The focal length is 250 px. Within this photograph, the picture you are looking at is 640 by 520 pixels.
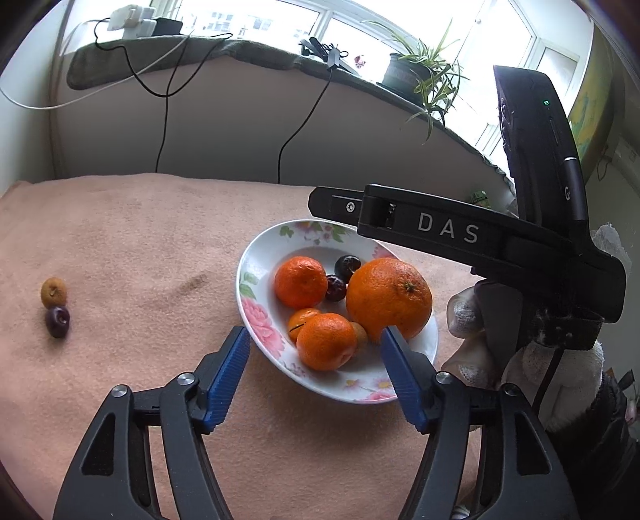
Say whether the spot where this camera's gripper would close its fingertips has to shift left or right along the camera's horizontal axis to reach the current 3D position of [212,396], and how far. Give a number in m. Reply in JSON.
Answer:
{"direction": "left", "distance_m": 0.034}

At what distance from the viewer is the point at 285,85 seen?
335 mm

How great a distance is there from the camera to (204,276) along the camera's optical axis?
0.189 meters

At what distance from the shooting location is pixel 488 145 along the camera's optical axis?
1.497 metres

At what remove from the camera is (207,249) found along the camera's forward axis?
210 mm

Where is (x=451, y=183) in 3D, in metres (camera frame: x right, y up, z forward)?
(0.426, 0.260, 0.655)

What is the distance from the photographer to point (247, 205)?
0.900 ft

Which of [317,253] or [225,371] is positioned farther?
[317,253]

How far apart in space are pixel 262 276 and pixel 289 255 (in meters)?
0.041

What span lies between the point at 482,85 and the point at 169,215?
1997 mm

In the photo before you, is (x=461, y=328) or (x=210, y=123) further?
(x=210, y=123)

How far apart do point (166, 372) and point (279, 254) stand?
133mm

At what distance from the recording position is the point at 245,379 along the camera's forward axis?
14.6 cm

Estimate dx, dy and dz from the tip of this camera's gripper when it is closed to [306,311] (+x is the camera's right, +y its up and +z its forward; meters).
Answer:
(-0.006, 0.002, 0.046)

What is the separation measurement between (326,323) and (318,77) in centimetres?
41.6

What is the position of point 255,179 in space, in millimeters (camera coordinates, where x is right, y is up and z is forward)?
(-118, 171, 452)

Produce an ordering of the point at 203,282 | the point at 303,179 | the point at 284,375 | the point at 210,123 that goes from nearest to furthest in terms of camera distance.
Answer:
the point at 284,375 → the point at 203,282 → the point at 210,123 → the point at 303,179

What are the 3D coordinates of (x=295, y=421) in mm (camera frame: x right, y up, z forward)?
(-13, -100, 136)

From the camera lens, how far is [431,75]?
33.2 cm

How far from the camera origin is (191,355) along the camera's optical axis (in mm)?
144

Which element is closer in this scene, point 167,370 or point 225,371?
point 225,371

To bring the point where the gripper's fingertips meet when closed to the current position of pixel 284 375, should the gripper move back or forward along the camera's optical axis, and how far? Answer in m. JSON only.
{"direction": "forward", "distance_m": 0.027}

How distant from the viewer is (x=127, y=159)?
31.7 centimetres

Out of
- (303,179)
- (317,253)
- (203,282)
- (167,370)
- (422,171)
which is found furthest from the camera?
(422,171)

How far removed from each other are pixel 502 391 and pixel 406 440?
0.398 ft

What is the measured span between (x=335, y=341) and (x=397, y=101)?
1.670ft

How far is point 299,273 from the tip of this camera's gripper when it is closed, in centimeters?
5.8
